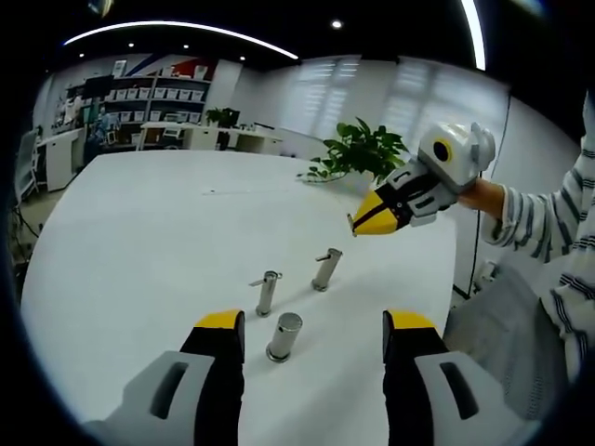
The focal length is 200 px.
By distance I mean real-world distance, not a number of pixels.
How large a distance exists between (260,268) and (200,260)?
9.2 centimetres

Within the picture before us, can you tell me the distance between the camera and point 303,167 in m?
1.117

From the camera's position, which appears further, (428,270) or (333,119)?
(333,119)

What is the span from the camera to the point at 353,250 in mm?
420

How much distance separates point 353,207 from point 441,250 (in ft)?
1.234

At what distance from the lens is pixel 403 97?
6.812 feet

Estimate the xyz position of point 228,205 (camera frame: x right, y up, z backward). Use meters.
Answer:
(-0.190, 0.050, -0.422)

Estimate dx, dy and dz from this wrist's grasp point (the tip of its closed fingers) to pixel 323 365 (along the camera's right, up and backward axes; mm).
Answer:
(9, -88, -57)

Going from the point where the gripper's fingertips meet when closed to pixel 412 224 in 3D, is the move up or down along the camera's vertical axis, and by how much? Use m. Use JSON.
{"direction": "up", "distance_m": 0.062}

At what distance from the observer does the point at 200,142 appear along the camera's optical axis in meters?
2.255

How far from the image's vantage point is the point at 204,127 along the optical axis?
7.169 feet

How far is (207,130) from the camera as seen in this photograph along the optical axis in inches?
87.74

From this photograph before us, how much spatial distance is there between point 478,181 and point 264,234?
1.193ft

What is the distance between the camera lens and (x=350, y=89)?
2.595 metres

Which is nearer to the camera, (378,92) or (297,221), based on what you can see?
(297,221)

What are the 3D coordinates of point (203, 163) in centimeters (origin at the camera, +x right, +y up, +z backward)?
(-42.2, 24.8, -65.7)

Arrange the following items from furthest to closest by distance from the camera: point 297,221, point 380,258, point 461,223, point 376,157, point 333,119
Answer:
1. point 333,119
2. point 461,223
3. point 376,157
4. point 297,221
5. point 380,258

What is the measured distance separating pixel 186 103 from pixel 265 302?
507.9cm

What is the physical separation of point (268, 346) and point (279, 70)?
17.716 feet

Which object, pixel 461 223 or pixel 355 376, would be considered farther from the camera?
pixel 461 223

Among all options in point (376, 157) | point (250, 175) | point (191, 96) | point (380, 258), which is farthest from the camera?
point (191, 96)

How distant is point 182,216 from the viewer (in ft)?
1.073

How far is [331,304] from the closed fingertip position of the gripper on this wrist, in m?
0.156

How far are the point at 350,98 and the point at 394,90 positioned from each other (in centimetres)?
77.1

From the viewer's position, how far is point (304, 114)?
3.319 meters

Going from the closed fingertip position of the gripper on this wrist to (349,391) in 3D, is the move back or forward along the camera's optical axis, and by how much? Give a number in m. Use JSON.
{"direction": "forward", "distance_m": 0.032}

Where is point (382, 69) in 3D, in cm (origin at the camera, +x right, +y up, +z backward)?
(109.5, 243.9, -215.5)
